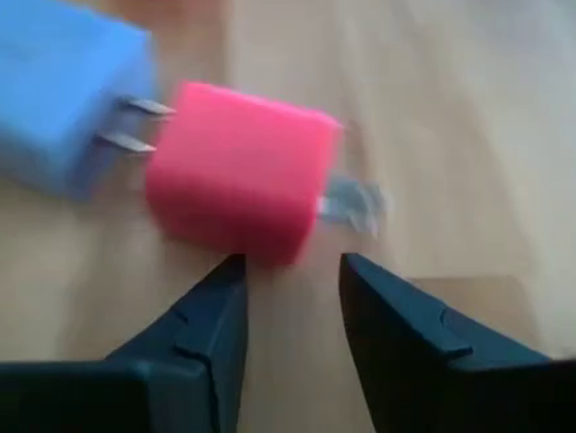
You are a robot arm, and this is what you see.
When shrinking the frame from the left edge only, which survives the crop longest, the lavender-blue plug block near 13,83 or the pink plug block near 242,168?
the pink plug block

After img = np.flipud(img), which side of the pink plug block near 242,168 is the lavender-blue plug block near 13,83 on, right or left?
left

